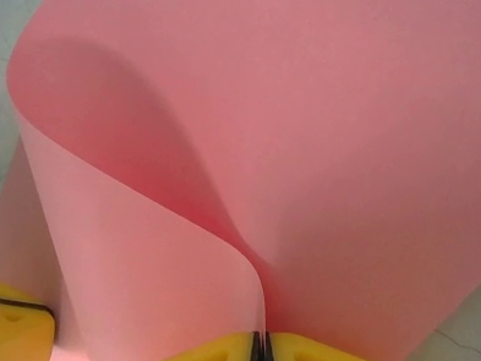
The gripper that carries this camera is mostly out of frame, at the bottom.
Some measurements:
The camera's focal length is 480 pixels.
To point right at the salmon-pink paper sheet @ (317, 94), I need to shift 0.009 m to the right and 0.048 m up.
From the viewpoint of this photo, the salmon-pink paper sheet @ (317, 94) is 0.082 m away.
